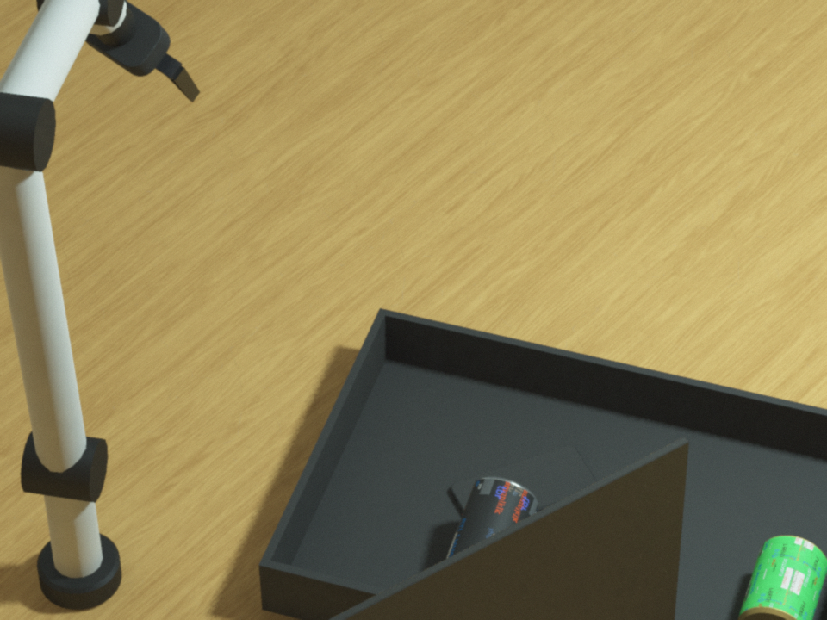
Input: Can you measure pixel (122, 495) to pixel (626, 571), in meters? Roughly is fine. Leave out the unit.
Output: 0.7
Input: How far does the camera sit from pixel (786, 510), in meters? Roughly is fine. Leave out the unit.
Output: 3.3
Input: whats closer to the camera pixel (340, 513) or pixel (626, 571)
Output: pixel (626, 571)
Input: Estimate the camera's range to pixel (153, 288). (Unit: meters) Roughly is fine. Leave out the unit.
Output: 3.5
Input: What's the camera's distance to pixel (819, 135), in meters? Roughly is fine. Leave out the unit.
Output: 3.7
